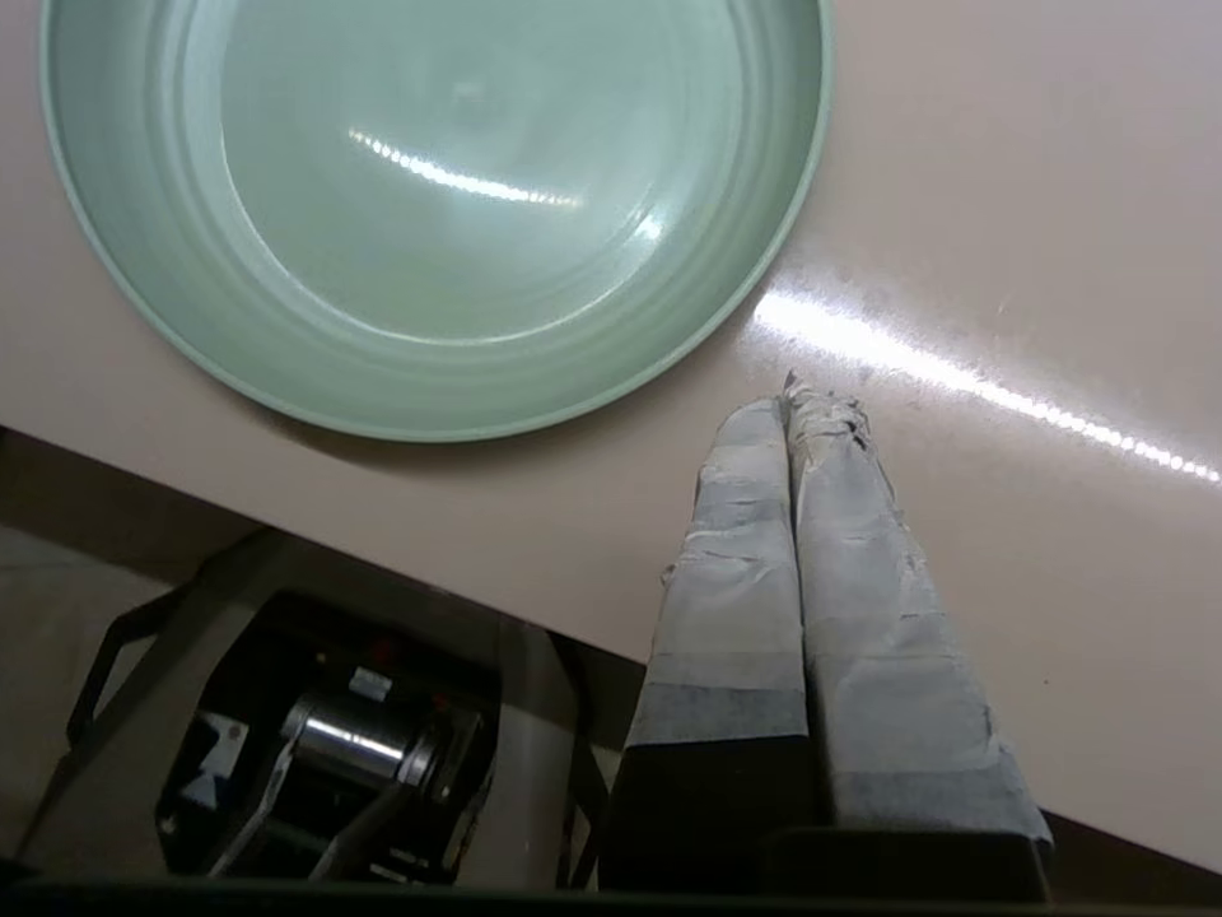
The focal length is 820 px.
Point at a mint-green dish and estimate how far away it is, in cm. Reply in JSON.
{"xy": [435, 201], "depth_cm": 22.9}
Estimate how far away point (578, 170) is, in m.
0.231
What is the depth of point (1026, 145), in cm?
23.5
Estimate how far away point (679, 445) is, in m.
0.229
